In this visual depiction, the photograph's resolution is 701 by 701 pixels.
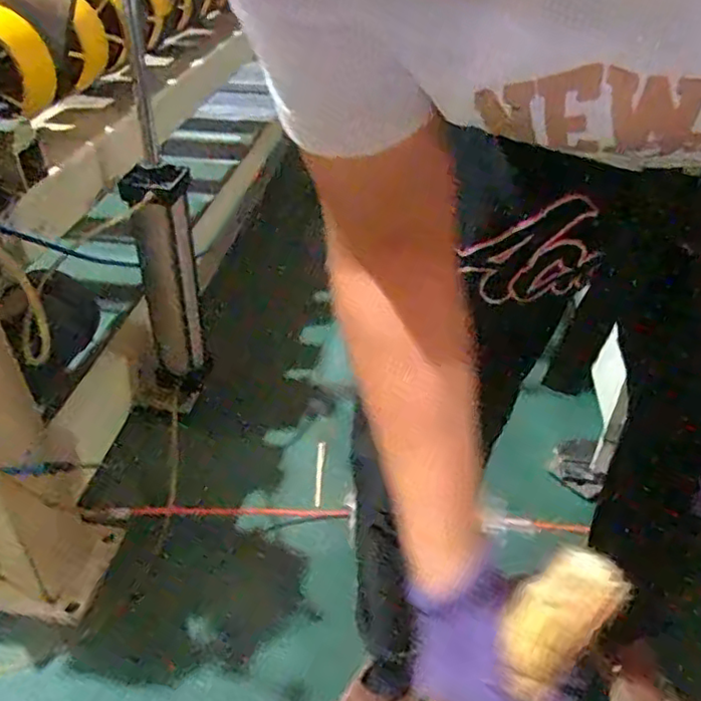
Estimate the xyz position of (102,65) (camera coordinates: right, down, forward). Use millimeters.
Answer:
(-414, -477, 1060)

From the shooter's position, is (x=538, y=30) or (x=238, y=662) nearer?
(x=538, y=30)

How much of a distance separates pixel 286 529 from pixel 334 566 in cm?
11.7

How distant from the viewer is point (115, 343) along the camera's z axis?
128.6 cm

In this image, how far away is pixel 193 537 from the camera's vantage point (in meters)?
1.157

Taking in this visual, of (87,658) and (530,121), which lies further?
(87,658)

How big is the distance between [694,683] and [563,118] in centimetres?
94.7

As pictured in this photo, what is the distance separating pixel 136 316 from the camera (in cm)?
134.8

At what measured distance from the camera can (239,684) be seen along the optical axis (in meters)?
0.992

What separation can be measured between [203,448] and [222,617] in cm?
35.5

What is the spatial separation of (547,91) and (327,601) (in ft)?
3.192

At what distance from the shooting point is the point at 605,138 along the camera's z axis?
0.889 ft

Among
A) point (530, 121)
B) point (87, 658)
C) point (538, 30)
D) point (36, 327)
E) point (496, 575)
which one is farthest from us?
point (87, 658)

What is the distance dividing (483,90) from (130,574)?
3.495 ft

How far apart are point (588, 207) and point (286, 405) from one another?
105.4cm

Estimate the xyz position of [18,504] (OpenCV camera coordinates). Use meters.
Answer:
(-0.565, 0.262, 1.101)

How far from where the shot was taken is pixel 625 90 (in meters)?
0.239

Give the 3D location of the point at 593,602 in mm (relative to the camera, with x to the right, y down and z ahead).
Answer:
(146, 152, 390)

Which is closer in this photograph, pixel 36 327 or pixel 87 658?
pixel 36 327

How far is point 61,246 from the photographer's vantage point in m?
0.984

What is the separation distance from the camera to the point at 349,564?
3.610ft

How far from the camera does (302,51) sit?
0.907 ft

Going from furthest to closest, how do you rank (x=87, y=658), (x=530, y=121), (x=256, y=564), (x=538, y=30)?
(x=256, y=564) → (x=87, y=658) → (x=530, y=121) → (x=538, y=30)
